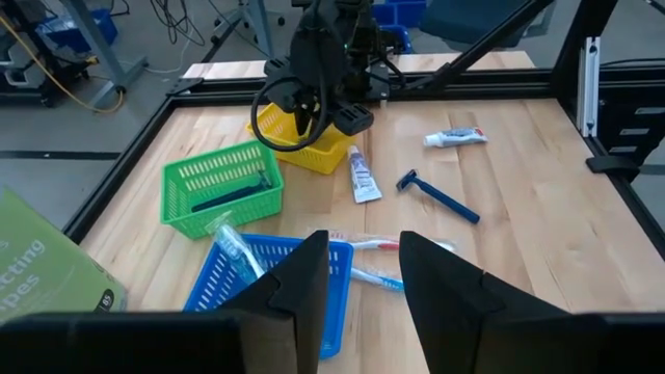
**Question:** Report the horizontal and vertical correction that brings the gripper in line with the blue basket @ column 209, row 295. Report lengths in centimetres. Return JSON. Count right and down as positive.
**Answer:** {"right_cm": -14.2, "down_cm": 16.7}

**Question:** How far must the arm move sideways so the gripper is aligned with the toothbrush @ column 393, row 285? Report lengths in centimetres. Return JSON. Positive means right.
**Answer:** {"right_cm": 5.3}

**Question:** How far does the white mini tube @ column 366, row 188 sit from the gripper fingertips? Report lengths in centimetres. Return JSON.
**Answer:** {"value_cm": 36.3}

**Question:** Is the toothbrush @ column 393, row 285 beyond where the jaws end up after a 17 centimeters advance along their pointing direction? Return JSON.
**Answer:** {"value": true}

